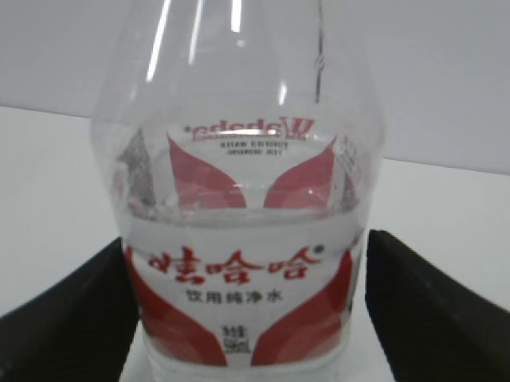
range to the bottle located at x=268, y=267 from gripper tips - 0.044 meters.
